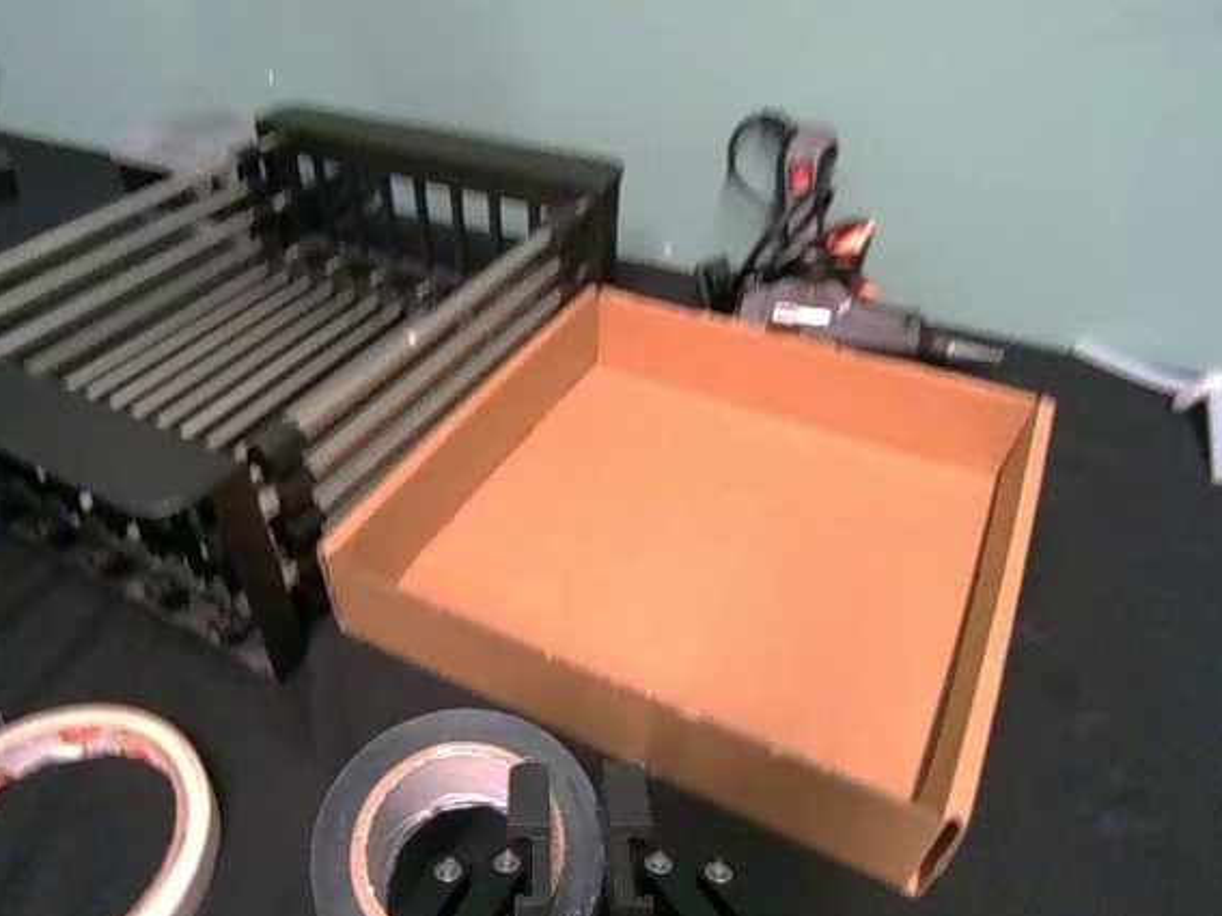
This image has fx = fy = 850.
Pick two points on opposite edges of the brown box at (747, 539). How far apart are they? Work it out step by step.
Real size: about 20.4 cm
Edge pixels: (460, 405), (1005, 659)
Size in pixels = sqrt((1005 - 460)^2 + (659 - 405)^2) = 601 px
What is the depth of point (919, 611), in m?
0.302
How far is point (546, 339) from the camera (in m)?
0.367
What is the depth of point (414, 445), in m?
0.319
